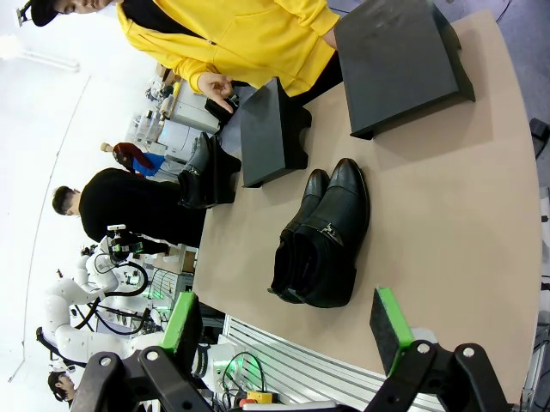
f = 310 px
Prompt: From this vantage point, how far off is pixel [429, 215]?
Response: I'd estimate 42.0 cm.

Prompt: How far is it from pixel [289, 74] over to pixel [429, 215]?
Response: My estimate is 63.9 cm.

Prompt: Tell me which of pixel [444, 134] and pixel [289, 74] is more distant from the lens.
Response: That's pixel [289, 74].

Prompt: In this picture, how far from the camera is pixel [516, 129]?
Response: 31.6 cm from the camera.

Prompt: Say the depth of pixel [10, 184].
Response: Somewhere near 354.0 cm.

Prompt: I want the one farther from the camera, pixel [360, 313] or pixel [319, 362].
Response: The farther one is pixel [319, 362].

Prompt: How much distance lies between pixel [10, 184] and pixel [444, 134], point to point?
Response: ~533.9 cm

